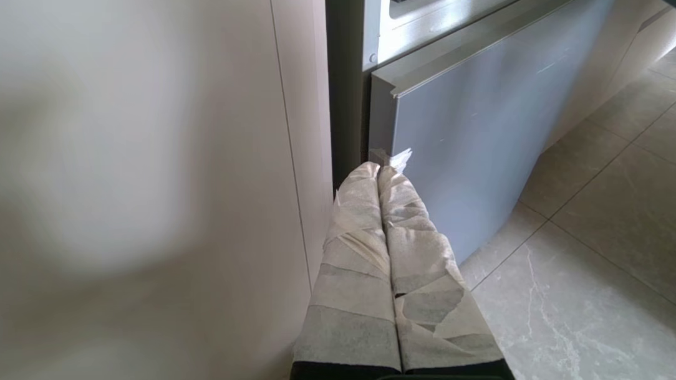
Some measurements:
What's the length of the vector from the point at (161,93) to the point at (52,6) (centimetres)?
In the real scene, the point at (161,93) and the point at (52,6) are separated by 10.2 centimetres, point to point.
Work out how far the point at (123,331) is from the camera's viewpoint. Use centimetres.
The distance between the lens and the point at (123,331) is 52.4 centimetres.
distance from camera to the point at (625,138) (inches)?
Measured from the camera, the point at (625,138) is 64.0 inches away.
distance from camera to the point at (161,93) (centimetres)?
The point at (161,93) lies at roughly 36.9 centimetres from the camera.
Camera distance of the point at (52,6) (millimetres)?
From the viewpoint of this photo, the point at (52,6) is 282 millimetres away.
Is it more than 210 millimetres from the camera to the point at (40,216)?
yes
